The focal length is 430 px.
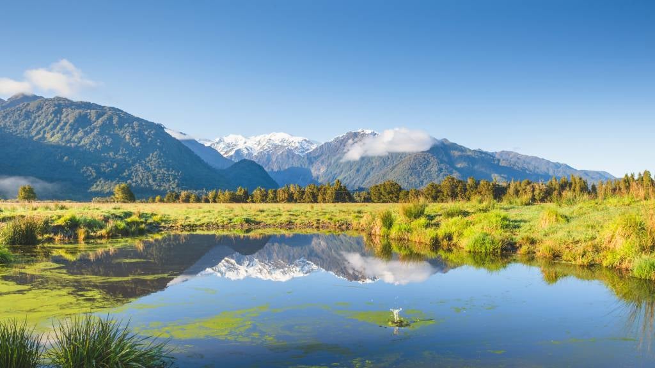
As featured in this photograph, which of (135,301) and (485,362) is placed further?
(135,301)

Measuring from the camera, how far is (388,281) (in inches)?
637

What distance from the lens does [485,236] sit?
22.4m

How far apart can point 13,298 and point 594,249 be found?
69.6 feet

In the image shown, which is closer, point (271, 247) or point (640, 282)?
point (640, 282)

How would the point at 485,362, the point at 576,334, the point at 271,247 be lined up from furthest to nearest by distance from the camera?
the point at 271,247 → the point at 576,334 → the point at 485,362

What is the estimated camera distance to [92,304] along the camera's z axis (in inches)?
478

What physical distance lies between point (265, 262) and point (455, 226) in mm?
11585

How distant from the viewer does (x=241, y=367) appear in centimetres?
801

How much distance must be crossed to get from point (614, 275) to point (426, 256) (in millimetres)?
8108

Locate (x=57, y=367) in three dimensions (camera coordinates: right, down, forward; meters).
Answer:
(-4.48, 3.04, 7.13)

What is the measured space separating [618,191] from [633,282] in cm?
1807

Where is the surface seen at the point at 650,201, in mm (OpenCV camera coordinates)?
(15589, 848, 20750)

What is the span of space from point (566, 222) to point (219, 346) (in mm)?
19619

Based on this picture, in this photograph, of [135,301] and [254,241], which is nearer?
[135,301]

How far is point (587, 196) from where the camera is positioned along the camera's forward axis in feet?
93.0

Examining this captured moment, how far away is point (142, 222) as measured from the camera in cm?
3706

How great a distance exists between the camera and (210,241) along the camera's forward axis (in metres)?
28.9

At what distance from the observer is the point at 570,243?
19.3 meters

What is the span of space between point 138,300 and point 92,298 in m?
1.41

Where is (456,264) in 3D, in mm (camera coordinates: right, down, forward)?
(5826, 3628, 19453)

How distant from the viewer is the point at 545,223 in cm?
2248

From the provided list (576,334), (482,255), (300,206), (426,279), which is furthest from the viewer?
(300,206)
